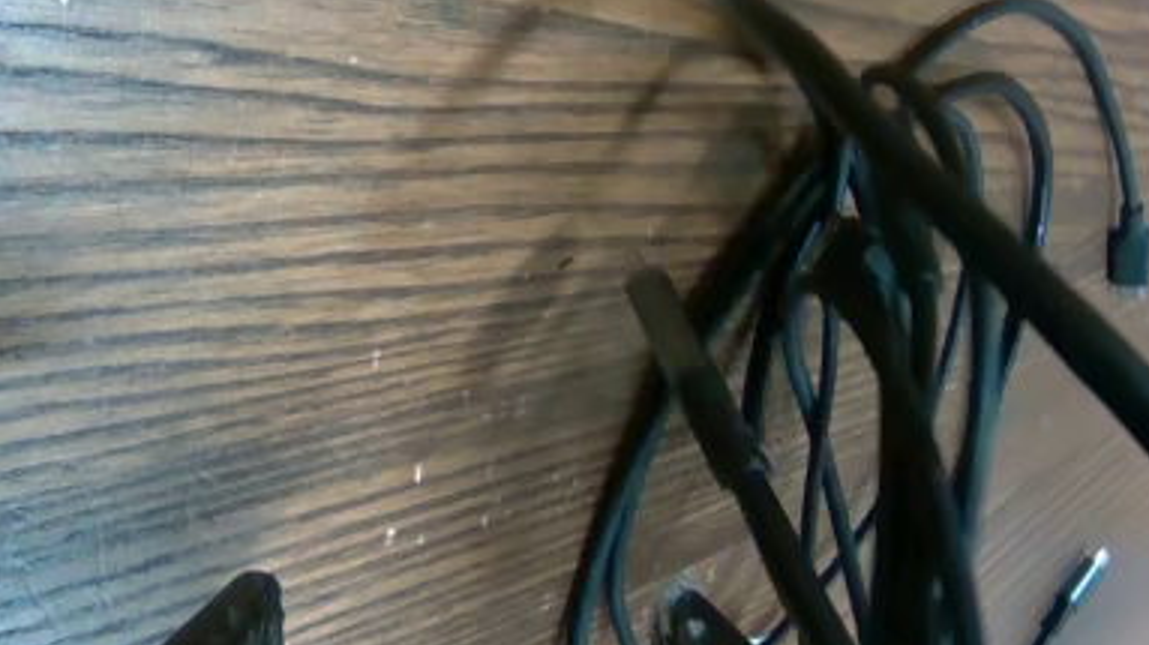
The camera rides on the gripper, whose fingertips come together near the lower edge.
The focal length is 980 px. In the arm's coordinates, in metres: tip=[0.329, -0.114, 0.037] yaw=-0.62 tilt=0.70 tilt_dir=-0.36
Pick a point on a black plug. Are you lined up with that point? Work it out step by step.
Black plug: at (1126, 253)
Spot straight below the gripper: (236, 445)
Error right in the picture ~ 0.335 m
Error up in the picture ~ -0.026 m, after correcting for the viewing angle (in raw pixels, the point is above the landing spot)
Picture right, in the arm's axes = (cos(yaw), sin(yaw)) = (cos(-0.62), sin(-0.62)) = (0.814, -0.581)
Picture up, in the arm's axes = (-sin(yaw), cos(yaw)) = (0.581, 0.814)
Move = error right * picture right + error up * picture up = 0.335 * (0.814, -0.581) + (-0.026) * (0.581, 0.814) = (0.258, -0.216) m
Target = tip + move = (0.329, -0.114) + (0.258, -0.216) = (0.587, -0.330) m
Length of the move = sqrt(0.258**2 + (-0.216)**2) = 0.336 m
Lined up (within 0.02 m)? 0.336 >= 0.02, so no
